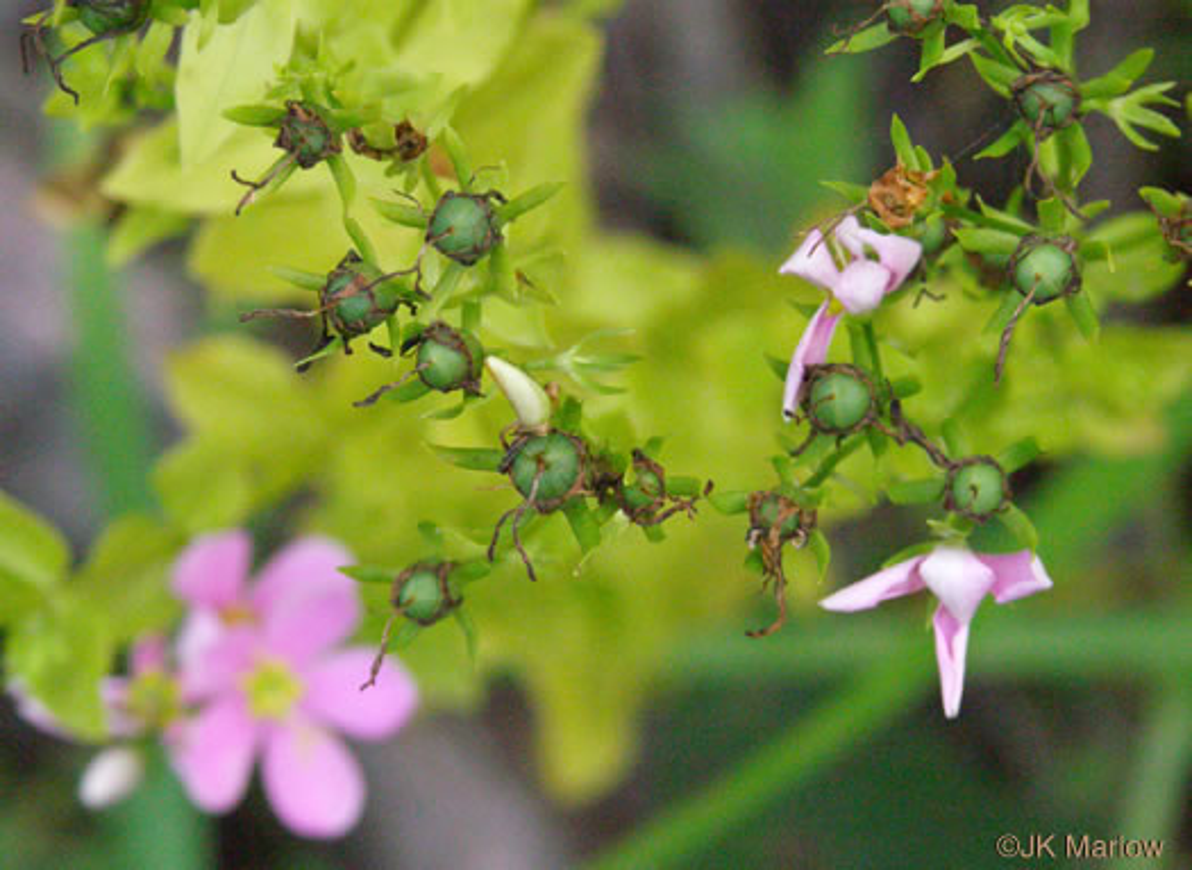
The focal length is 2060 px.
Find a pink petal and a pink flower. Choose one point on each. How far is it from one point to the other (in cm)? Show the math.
Pink petal: pixel (312, 780), depth ≈ 22.1 cm
Pink flower: pixel (278, 682), depth ≈ 22.5 cm
Difference across the image ≈ 1.1 cm
Depth difference = 22.5 − 22.1 = 0.4 cm
Straight-line distance = √(difference across the image² + depth difference²) = √(1.1² + 0.4²) = 1.2 cm
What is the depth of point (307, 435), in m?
0.215
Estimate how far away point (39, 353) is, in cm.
31.1
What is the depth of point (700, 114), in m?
0.335
